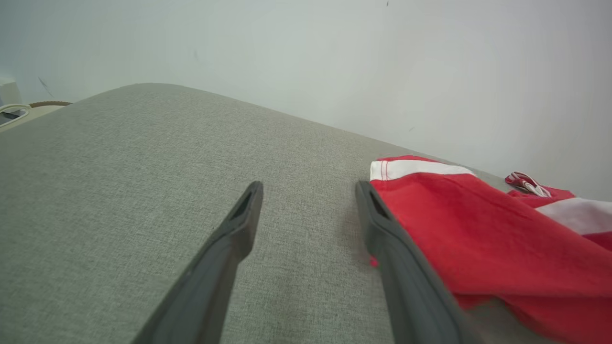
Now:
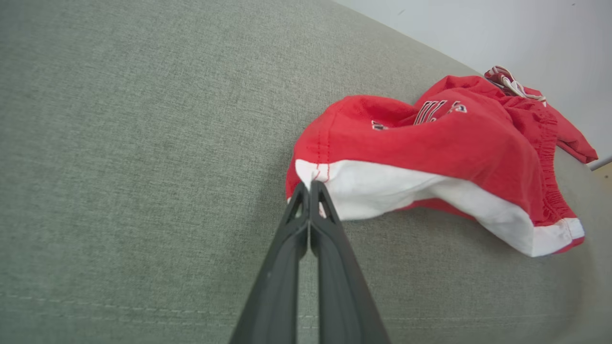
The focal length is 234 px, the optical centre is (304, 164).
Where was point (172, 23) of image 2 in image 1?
[214, 184]
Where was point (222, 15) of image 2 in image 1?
[255, 170]
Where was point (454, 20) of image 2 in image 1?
[464, 133]
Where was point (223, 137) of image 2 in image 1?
[247, 301]
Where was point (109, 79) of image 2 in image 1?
[154, 245]
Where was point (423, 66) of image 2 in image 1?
hidden
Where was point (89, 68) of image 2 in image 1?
[140, 234]
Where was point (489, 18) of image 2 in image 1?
[498, 128]
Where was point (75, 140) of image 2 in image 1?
[114, 311]
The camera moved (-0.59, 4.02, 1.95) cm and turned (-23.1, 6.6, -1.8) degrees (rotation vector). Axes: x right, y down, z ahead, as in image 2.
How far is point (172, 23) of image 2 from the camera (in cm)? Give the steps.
In image 1: (214, 184)
Lens distortion: small
Corrected for the turn = (214, 184) rotated by (23.1, -6.6, 1.8) degrees = (176, 82)
Parallax in y = 82 - 23 = 59 px
Pixels from centre = 82 - 164 = -82 px
Depth = (focal length * move down - pixels from centre * move ahead) / parallax = (234 * 4.02 - (-82) * 1.95) / 59 = (940.68 - (-159.9)) / 59 = 1100.58 / 59 = 18.7 cm
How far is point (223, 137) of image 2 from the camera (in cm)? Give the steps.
In image 1: (247, 301)
Lens distortion: small
Corrected for the turn = (247, 301) rotated by (23.1, -6.6, 1.8) degrees = (224, 194)
Parallax in y = 194 - 137 = 57 px
Pixels from centre = 194 - 164 = 30 px
Depth = (focal length * move down - pixels from centre * move ahead) / parallax = (234 * 4.02 - 30 * 1.95) / 57 = (940.68 - 58.5) / 57 = 882.18 / 57 = 15.5 cm
